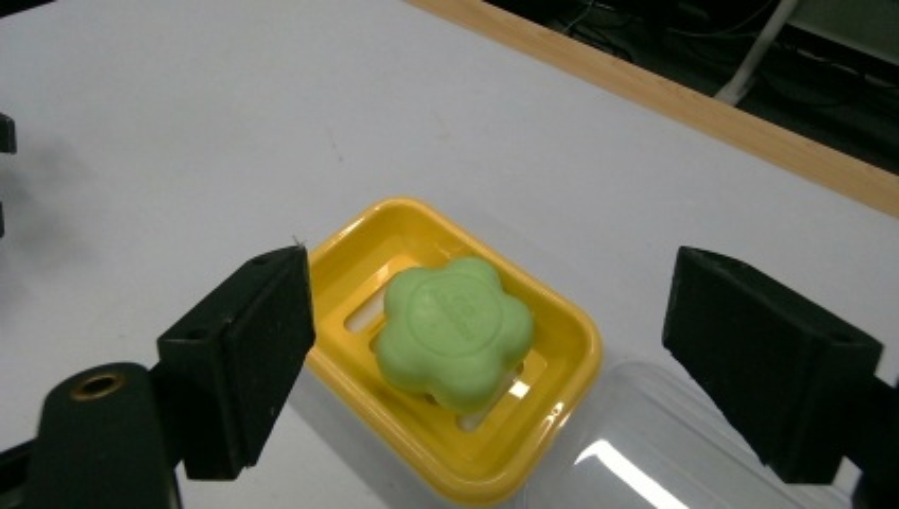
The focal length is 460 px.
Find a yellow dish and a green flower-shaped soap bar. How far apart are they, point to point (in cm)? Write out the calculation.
Yellow dish: pixel (476, 461), depth: about 18.4 cm
Green flower-shaped soap bar: pixel (454, 340), depth: about 17.6 cm
Gap across the image: about 5.1 cm
Depth gap = 18.4 - 17.6 = 0.8 cm
Straight-line distance = sqrt(gap across the image^2 + depth gap^2) = sqrt(5.1^2 + 0.8^2) = 5.2 cm
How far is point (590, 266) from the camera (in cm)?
25.5
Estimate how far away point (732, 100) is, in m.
1.42
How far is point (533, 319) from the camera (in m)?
0.21
